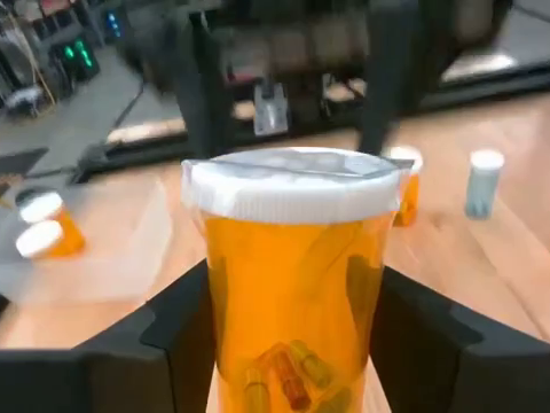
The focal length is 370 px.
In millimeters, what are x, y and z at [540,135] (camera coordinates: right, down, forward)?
(317, -84, 458)

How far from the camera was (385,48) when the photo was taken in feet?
0.46

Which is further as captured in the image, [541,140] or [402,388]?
[541,140]

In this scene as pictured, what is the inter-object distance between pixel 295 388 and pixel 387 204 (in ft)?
0.14

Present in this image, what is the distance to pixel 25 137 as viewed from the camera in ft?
10.65

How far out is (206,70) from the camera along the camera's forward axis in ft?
0.57

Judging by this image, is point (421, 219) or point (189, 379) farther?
point (421, 219)

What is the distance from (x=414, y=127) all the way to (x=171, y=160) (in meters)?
0.36

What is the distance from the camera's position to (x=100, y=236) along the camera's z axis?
16.99 inches

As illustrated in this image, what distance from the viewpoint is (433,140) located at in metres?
0.49

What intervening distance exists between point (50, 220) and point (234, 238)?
1.269ft

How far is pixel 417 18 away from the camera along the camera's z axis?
0.458 feet

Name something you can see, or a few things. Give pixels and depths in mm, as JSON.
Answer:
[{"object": "orange bottle", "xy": [290, 286], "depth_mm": 70}]

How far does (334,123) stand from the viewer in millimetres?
547

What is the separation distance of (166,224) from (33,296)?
0.15m

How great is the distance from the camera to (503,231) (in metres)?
0.35

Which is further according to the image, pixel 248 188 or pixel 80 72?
pixel 80 72

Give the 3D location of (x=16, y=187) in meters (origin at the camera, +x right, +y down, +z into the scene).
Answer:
(-1.806, -0.132, 2.486)
